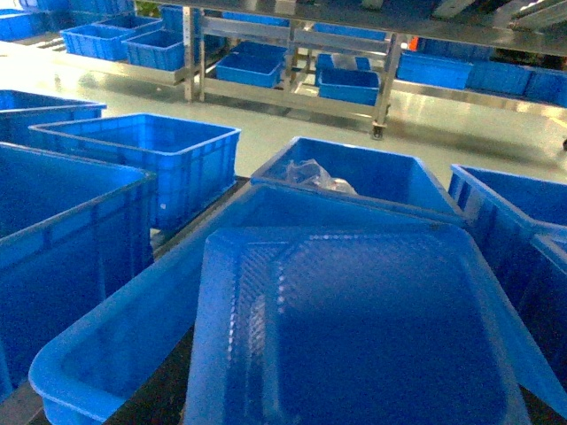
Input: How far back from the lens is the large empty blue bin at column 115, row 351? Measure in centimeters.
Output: Approximately 25.5 cm
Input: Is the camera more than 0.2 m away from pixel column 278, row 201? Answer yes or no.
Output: Yes
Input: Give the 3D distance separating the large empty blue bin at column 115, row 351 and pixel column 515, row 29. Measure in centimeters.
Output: Approximately 93.1 cm
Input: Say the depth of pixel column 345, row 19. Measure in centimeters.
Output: Approximately 78.6 cm
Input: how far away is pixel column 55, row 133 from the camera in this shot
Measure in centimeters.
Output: Approximately 68.2 cm
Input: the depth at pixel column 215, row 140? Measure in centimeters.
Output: Approximately 84.7 cm
